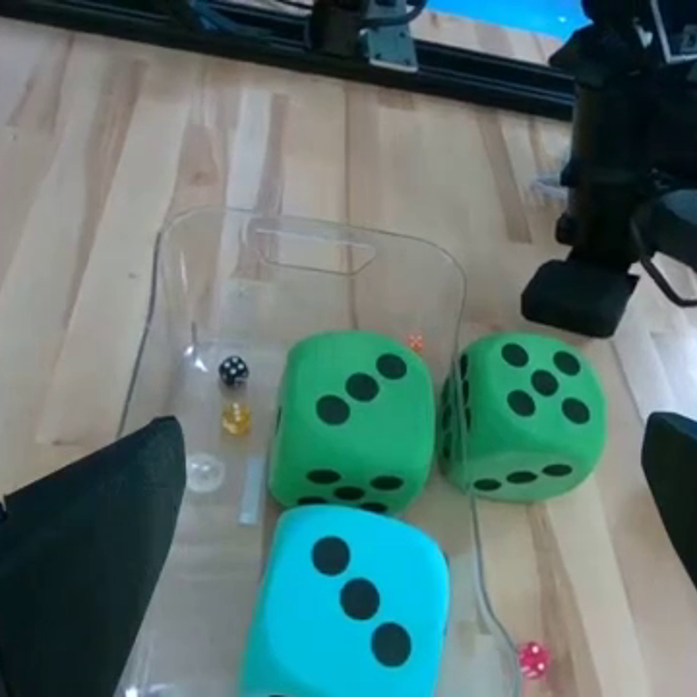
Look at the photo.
### In image coordinates where x increases rightward, what sign, positive or negative, does the horizontal displacement from the small black die near [235, 374] to the green die near [357, 424] have?
Positive

### If a scanner swept across the photo starting from its left edge, which would it reach first, the small black die near [235, 374] or the green die near [357, 424]?
The small black die

### Scanning the photo from top to bottom, do you reach the teal die near [351, 610] before the green die near [357, 424]?
No

### Trimming the image upward from its lower edge, which of the small black die near [235, 374] or the teal die near [351, 610] is the last to be trimmed off?
The small black die

